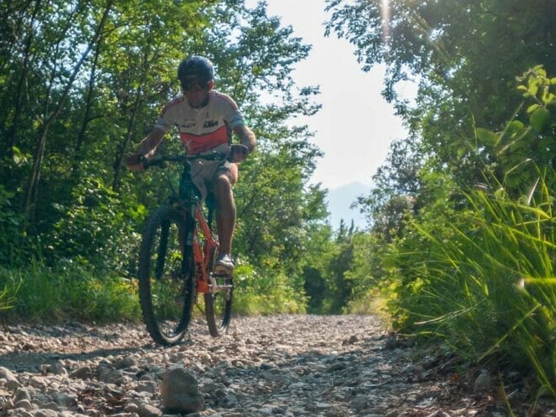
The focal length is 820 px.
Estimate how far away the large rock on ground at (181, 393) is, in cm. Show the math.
Edge pixels: (181, 367), (181, 414)
True size ≈ 22.0 cm
Apparent size = 414 − 367 = 47 px
Distance = focal length × true size ÷ apparent size = 820 × 22.0 ÷ 47 = 383.8 cm
